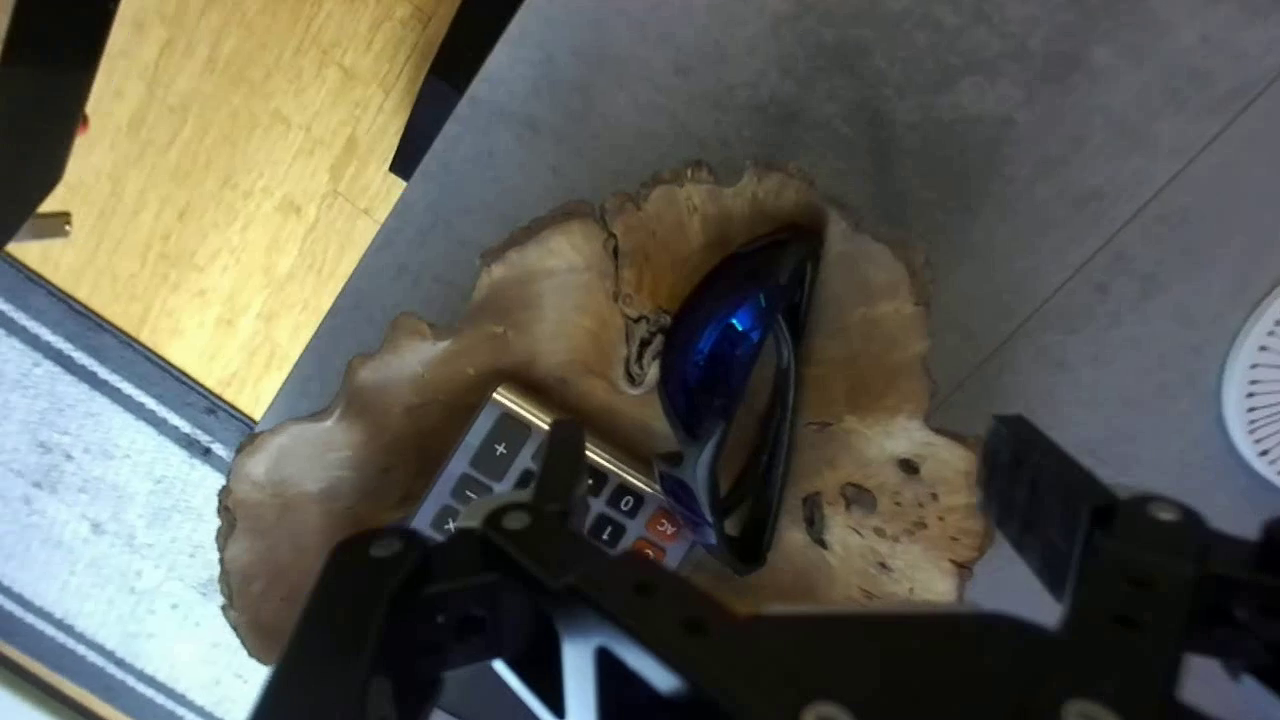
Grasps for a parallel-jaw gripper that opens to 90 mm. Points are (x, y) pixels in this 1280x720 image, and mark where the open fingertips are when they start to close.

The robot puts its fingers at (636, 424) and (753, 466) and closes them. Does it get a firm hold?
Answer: Yes

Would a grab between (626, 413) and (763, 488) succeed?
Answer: Yes

